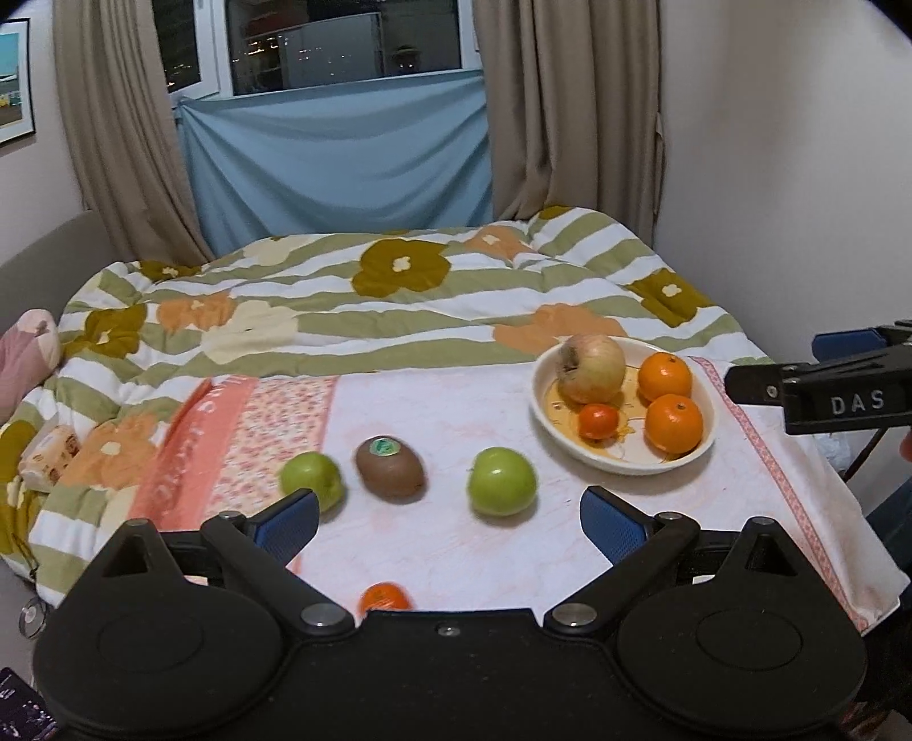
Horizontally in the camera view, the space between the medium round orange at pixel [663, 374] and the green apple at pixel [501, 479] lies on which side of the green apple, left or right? right
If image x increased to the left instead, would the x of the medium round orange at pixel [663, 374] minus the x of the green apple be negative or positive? negative
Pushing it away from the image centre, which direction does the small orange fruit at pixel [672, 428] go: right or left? right
